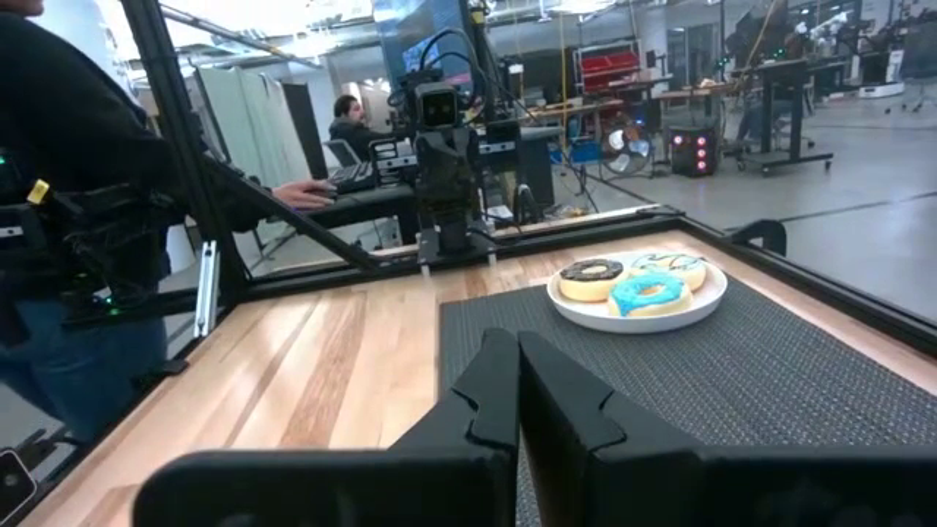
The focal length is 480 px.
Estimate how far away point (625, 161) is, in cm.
393.9
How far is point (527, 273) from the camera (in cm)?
69.1
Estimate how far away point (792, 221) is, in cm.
286.4
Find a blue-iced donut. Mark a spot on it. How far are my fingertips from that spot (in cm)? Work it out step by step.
Where the fingertips would meet: at (521, 348), depth ~ 10.9 cm
Blue-iced donut: at (652, 294), depth ~ 48.2 cm
Forward = object depth - fingertip depth = 48.2 - 10.9 = 37.3 cm
Right of the fingertips ~ 16.9 cm
Down from the fingertips ~ 1.0 cm
Distance = sqrt(forward**2 + right**2 + down**2) = sqrt(37.3**2 + 16.9**2 + 1.0**2) = 41.0 cm
